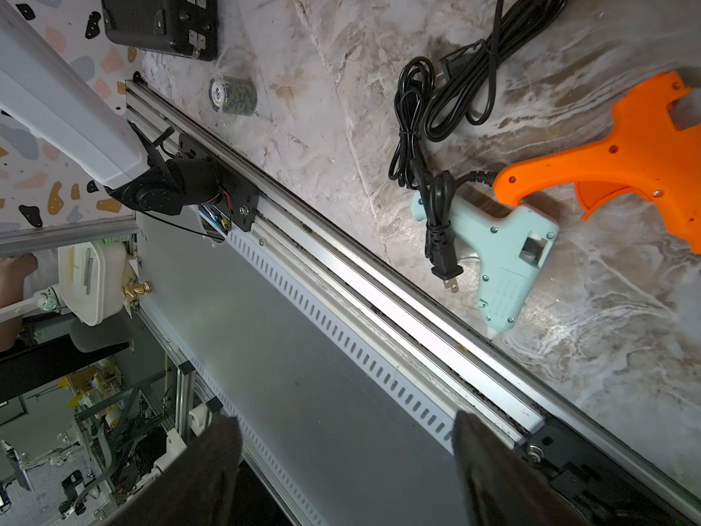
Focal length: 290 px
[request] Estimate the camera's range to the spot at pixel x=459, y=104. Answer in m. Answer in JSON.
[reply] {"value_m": 0.234}
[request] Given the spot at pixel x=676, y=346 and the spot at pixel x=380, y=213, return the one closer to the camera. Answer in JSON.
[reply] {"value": "spot at pixel x=676, y=346"}
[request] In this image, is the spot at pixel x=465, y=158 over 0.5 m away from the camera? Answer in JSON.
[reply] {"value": false}
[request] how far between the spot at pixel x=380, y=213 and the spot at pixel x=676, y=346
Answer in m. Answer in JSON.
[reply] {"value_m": 0.246}
